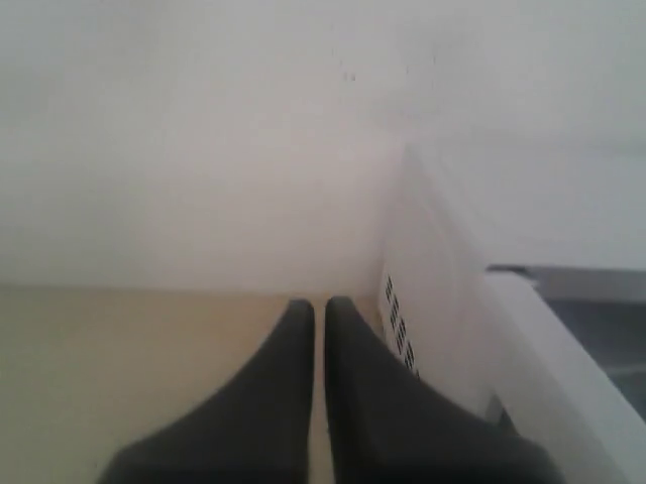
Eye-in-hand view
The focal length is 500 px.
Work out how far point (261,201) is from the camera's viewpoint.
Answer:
593 mm
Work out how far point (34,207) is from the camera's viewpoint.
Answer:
584 mm
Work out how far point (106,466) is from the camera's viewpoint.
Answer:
434 mm
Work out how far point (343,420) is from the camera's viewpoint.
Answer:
77 mm
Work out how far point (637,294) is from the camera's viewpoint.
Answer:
315 mm
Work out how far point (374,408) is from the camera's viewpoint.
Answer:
68 mm
